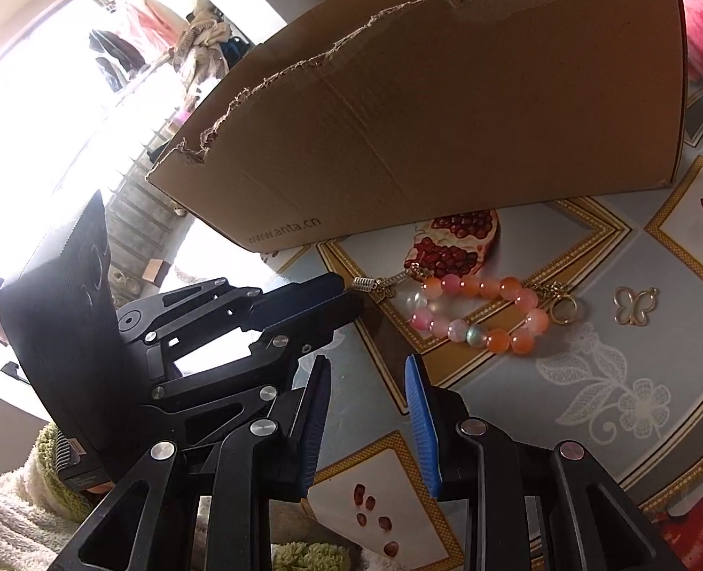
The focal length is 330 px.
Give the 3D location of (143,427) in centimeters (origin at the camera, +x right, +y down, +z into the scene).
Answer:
(-8.5, 5.7, 10.5)

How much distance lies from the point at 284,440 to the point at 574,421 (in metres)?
0.100

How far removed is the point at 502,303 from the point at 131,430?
0.162 m

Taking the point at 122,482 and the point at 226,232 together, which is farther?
the point at 226,232

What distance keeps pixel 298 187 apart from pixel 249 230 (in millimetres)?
74

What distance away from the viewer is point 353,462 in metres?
0.137

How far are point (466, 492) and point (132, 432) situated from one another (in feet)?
0.384

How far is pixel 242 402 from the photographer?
120mm

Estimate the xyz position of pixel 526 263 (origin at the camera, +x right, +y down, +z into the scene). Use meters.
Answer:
(0.078, -0.010, 0.132)

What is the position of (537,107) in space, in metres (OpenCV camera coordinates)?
(0.067, -0.065, 0.093)

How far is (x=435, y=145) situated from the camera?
125 millimetres

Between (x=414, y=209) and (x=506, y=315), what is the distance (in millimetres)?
74

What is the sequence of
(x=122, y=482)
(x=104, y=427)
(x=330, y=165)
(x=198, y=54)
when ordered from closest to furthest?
(x=122, y=482)
(x=104, y=427)
(x=330, y=165)
(x=198, y=54)

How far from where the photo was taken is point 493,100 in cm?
9.7

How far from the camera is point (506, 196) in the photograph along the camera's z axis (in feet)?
0.467

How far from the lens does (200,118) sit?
0.224 metres

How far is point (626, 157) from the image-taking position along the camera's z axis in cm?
9.5

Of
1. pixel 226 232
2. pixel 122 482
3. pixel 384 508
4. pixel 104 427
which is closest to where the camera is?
pixel 122 482

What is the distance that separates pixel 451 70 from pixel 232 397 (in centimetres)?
14.7

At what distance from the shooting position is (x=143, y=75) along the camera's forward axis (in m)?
1.733

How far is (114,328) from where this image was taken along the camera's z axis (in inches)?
4.66

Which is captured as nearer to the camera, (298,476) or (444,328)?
(298,476)

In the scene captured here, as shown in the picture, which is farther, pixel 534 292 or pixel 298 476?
pixel 534 292
